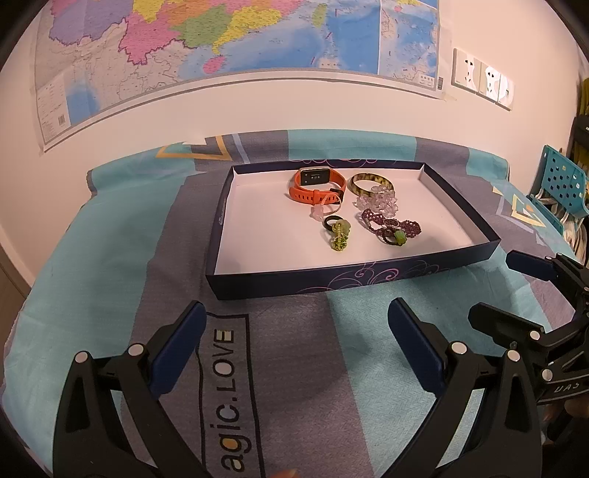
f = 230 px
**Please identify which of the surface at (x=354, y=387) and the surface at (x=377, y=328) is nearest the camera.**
the surface at (x=354, y=387)

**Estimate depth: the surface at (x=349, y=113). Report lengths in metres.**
0.350 metres

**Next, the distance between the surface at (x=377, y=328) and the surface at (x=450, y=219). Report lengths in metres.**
0.195 metres

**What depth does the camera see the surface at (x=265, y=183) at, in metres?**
0.299 metres

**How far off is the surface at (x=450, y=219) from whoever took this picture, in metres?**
0.249 metres

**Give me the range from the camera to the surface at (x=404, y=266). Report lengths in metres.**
0.168 metres

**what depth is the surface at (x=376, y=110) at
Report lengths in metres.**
0.347 metres

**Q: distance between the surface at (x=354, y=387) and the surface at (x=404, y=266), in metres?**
0.101 metres

